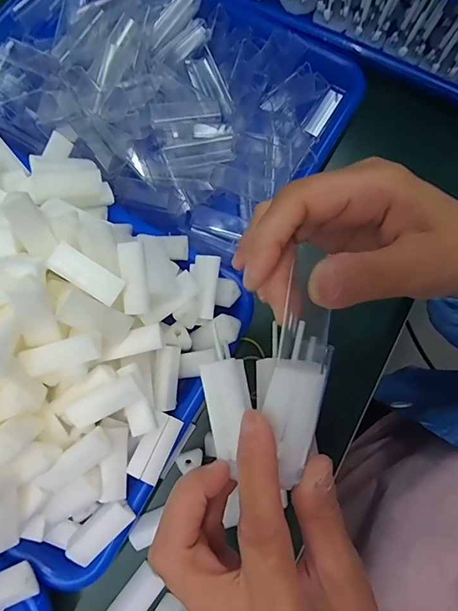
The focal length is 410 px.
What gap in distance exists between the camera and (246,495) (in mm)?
159

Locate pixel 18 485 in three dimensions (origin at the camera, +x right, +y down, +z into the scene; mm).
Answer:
(-122, 104, 229)

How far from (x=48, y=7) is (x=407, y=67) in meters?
0.344

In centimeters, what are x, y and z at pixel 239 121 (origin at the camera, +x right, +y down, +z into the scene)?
(0.8, -15.6, 35.8)

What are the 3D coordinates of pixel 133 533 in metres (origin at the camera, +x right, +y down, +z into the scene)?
(-0.068, 0.162, 0.286)

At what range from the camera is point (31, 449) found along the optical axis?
0.224 metres

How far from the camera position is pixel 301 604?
15.3 cm

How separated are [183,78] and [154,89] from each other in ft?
0.089

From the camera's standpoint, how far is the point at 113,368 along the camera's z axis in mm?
273

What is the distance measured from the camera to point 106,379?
260 mm

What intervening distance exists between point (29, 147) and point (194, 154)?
0.135 m

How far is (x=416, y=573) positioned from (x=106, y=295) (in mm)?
251

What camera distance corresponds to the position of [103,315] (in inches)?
9.87

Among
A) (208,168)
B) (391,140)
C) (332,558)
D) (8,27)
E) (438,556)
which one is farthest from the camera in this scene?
(391,140)

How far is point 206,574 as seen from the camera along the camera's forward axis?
0.523ft

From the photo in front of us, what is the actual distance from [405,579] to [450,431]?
109 mm

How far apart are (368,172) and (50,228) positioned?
18.1 cm

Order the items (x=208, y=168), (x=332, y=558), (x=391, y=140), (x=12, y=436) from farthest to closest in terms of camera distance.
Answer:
1. (x=391, y=140)
2. (x=208, y=168)
3. (x=12, y=436)
4. (x=332, y=558)

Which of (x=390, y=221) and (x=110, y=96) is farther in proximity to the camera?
(x=110, y=96)

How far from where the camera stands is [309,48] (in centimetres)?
39.3

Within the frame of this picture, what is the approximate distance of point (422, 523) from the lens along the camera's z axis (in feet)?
0.899

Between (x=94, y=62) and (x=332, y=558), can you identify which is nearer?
(x=332, y=558)

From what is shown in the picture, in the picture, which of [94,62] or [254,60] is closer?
[94,62]
